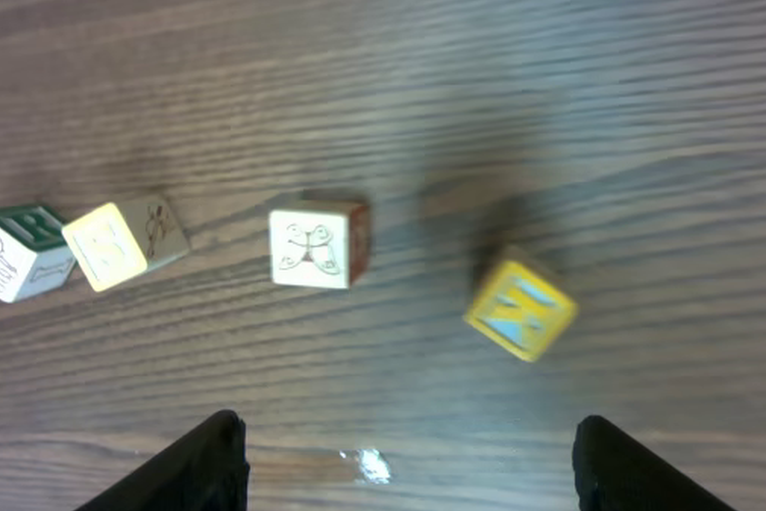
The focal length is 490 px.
Ignoring left-right and up-down, how far ahead of the fingers along the gripper's pointing direction is the butterfly cube at [319, 229]? Report lengths in inches. Round it.
4 inches forward.
Robot self-check: advance 11 inches in gripper direction; still short of the green-faced cube at [15, 258]? True or false?
false
Is it a move to the right to line the TCP up with the green-faced cube at [15, 258]? True or false?
false
If you want to line up with the butterfly cube at [319, 229], is it a left or a right move?
left
